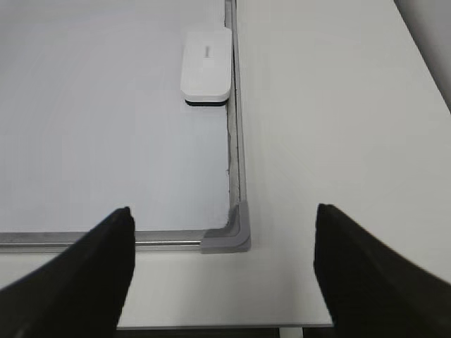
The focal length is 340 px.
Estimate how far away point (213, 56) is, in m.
0.47
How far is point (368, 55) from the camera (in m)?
0.50
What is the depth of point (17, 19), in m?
0.53
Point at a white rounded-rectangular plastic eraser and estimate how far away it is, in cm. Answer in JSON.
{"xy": [206, 82], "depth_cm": 44.1}
